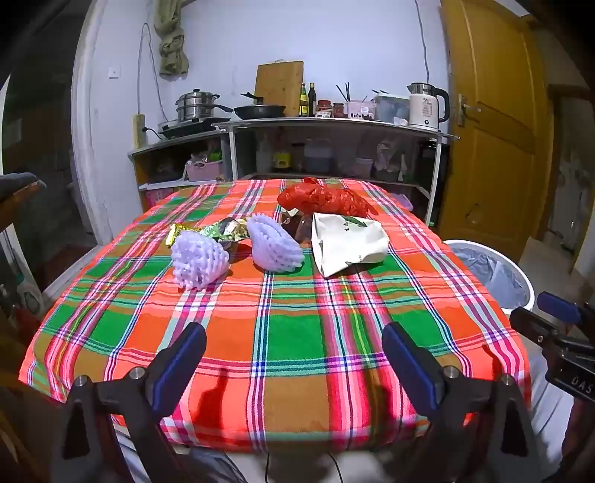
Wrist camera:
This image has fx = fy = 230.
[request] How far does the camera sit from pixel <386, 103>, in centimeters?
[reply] 94 centimeters or so.
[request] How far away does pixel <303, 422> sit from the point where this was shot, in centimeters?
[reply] That's 12 centimeters.
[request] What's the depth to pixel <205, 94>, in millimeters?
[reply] Depth: 1020 millimeters.
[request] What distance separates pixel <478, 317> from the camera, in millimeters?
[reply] Approximately 178 millimeters.
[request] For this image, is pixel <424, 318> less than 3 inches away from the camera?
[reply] No.
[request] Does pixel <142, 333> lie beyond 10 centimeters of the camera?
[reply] Yes.
